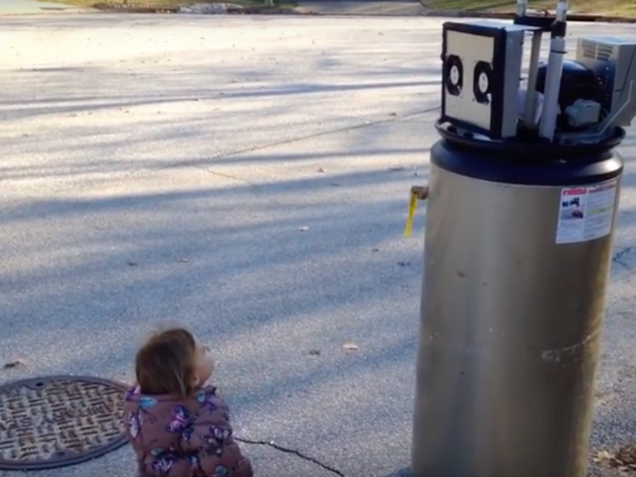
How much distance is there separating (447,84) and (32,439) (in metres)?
2.07

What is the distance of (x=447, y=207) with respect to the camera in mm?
3143

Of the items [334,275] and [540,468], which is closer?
[540,468]

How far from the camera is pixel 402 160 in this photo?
839 cm

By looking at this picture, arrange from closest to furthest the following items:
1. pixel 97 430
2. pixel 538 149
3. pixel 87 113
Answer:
pixel 538 149, pixel 97 430, pixel 87 113

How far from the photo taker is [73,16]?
2385cm

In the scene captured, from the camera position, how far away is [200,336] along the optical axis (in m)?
4.89

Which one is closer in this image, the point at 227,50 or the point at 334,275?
the point at 334,275

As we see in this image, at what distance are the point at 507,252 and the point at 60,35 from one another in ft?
53.1

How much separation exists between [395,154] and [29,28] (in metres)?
13.1

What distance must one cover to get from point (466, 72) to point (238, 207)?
13.3 feet

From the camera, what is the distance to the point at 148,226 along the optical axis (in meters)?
6.51

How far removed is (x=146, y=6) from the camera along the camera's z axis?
3011cm

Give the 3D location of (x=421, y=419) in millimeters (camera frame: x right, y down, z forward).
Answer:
(346, 604, 3430)

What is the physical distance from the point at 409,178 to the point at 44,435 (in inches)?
173

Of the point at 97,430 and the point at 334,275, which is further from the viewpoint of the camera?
the point at 334,275

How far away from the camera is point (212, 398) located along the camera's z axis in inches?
117

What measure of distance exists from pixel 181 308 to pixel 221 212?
1.73 meters

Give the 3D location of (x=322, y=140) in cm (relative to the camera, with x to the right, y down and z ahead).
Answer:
(4, -86, 903)

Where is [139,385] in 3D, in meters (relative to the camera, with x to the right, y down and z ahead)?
(-0.51, 0.42, 2.96)

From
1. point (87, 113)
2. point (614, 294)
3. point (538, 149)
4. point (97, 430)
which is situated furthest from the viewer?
point (87, 113)

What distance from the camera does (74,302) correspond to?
5.26 meters

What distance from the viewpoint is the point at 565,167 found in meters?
3.00
